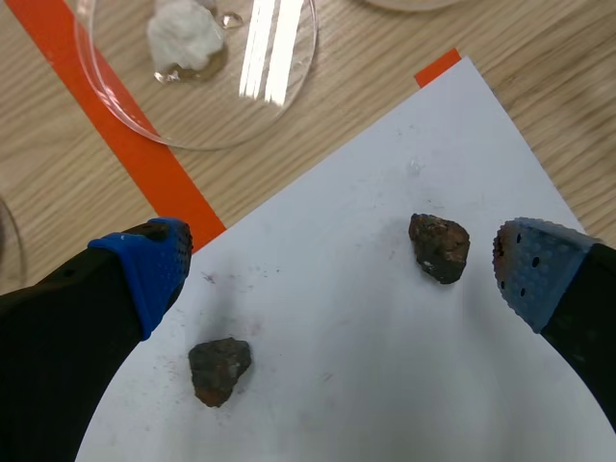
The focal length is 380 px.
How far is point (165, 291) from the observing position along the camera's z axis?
98 mm

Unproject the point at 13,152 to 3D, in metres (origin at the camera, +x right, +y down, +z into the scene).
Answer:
(-0.125, -0.036, 0.157)

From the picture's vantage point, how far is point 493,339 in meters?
0.16

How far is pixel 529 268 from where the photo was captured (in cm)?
9.1

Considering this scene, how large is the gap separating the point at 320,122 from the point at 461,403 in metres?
0.13

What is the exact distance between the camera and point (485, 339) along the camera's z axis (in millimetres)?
156

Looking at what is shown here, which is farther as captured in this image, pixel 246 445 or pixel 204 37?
pixel 246 445

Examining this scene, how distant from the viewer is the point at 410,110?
0.15 meters

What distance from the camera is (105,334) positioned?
0.08 meters

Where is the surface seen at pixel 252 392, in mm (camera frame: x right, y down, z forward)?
(-25, 66, 161)

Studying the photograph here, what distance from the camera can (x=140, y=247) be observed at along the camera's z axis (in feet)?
0.28

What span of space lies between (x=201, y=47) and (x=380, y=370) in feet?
0.48

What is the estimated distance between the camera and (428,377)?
15.8 centimetres

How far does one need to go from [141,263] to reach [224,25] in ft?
0.36

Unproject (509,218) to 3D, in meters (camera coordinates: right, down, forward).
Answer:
(0.080, -0.008, 0.152)

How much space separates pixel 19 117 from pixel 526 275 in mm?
195

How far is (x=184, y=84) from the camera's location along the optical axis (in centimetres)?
15.2

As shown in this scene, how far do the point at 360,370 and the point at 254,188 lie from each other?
88mm

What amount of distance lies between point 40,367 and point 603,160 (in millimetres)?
191
